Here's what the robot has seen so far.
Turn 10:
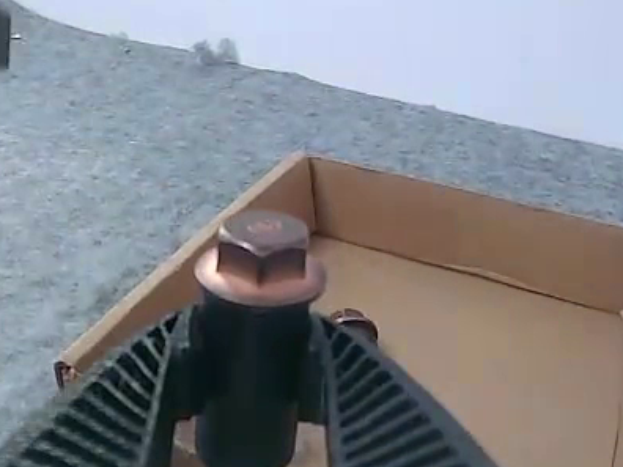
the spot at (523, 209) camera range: 10.7 inches
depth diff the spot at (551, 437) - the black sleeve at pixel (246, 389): 4.6 inches
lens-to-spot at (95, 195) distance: 14.1 inches
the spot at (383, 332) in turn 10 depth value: 10.5 inches
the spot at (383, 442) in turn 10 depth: 3.6 inches
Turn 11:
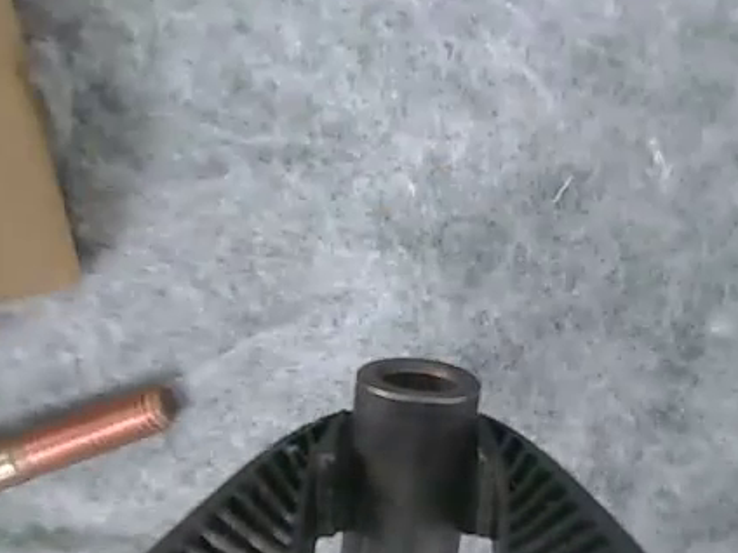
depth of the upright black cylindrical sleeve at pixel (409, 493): 4.5 inches
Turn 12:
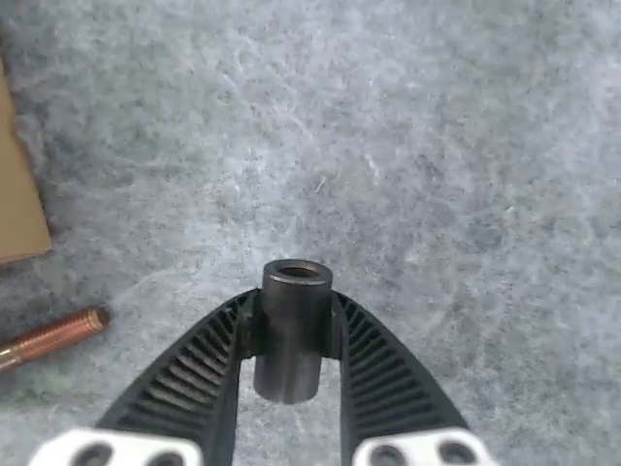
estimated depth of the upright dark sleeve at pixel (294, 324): 4.5 inches
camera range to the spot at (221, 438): 3.3 inches
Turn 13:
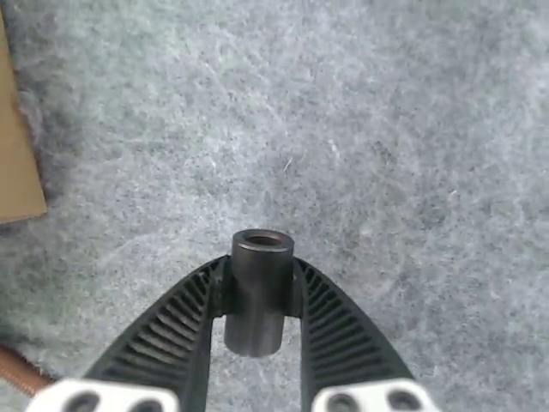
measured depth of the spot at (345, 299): 4.2 inches
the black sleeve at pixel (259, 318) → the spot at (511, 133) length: 4.7 inches
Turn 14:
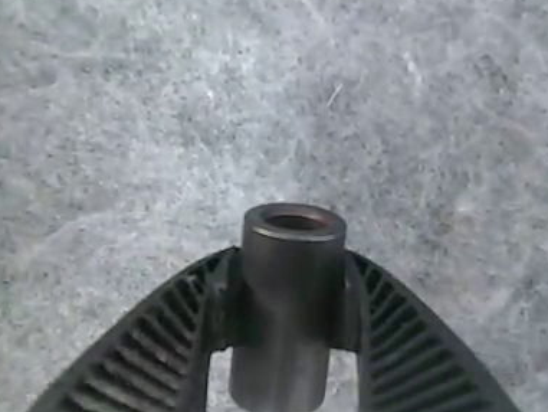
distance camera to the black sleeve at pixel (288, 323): 4.7 inches
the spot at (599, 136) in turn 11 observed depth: 5.9 inches
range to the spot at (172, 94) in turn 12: 6.1 inches
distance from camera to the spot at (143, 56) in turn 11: 6.5 inches
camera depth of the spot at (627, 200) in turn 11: 5.9 inches
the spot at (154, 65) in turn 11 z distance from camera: 6.5 inches
